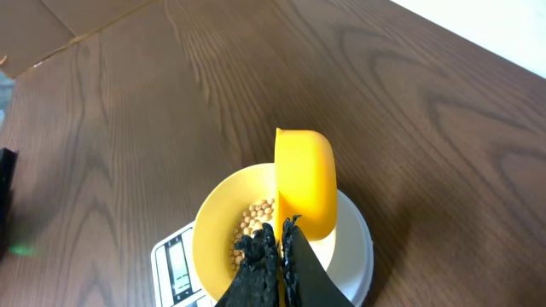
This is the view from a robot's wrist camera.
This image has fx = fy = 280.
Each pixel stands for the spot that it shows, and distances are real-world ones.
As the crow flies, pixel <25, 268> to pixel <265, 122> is 384 mm.
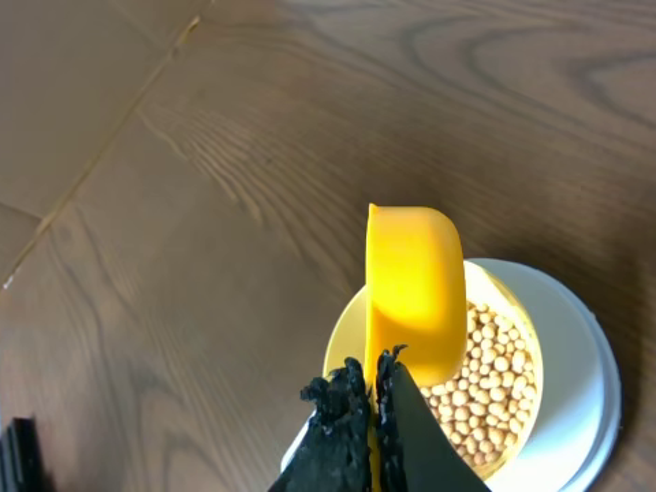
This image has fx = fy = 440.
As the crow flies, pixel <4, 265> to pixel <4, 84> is 322 mm.
